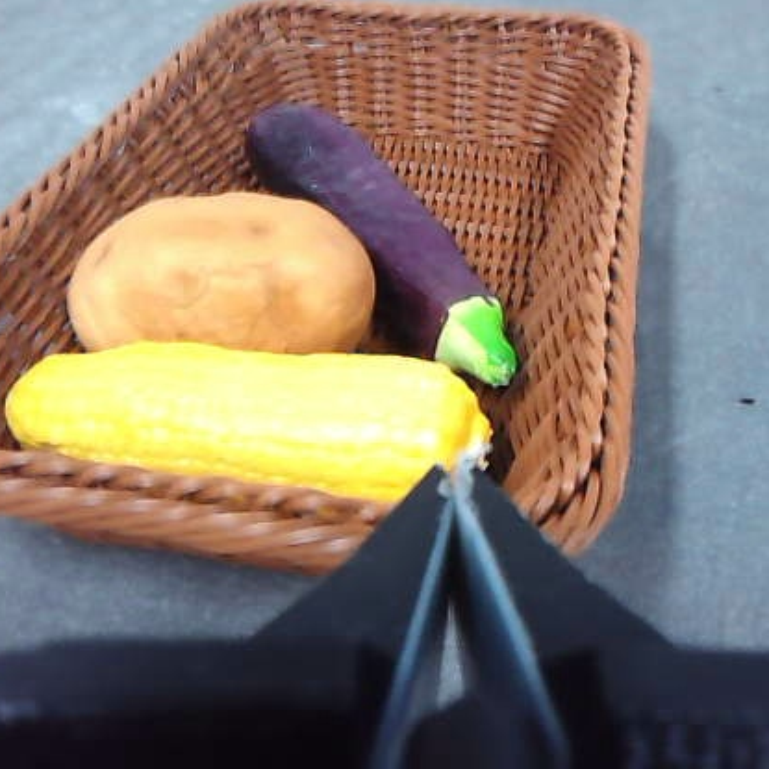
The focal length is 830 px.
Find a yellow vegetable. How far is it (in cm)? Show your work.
Position in the image: (341, 425)
Edges: (6, 403), (490, 434)
Span in pixels = √((490 - 6)² + (434 - 403)²) = 485 px
Real span ≈ 13.3 cm
Depth = focal length · real span / span in pixels = 830 · 13.3 / 485 = 22.8 cm
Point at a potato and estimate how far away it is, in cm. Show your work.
Position in the image: (241, 269)
Edges: (75, 269), (373, 274)
Span in pixels = √((373 - 75)² + (274 - 269)²) = 298 px
Real span ≈ 8.8 cm
Depth = focal length · real span / span in pixels = 830 · 8.8 / 298 = 24.5 cm
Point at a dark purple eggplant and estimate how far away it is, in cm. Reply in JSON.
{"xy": [436, 306], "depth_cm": 25.9}
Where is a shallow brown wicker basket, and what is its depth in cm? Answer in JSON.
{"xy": [510, 115], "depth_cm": 39.1}
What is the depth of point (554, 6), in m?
0.556
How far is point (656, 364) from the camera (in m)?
0.303
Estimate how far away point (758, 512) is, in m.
0.254
